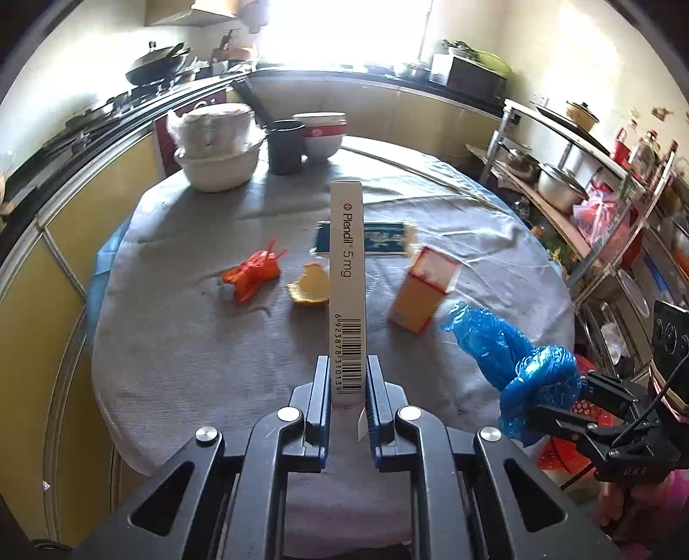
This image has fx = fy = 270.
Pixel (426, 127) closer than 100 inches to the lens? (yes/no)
yes

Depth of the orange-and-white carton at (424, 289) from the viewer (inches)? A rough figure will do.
9

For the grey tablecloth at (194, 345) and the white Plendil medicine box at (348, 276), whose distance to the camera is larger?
grey tablecloth

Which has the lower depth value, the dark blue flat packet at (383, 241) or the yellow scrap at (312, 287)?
dark blue flat packet

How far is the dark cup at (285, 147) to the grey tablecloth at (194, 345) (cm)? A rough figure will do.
40

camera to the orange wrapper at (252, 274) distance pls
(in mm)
290

